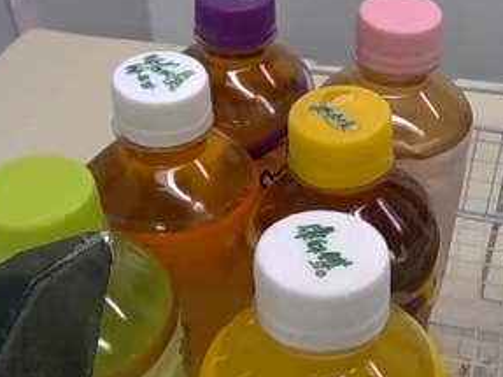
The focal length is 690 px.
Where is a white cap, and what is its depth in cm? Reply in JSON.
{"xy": [321, 263], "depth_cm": 15.1}
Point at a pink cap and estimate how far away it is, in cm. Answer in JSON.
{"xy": [400, 27], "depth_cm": 22.6}
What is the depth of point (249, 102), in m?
0.26
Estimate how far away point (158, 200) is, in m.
0.21
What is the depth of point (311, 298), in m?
0.14
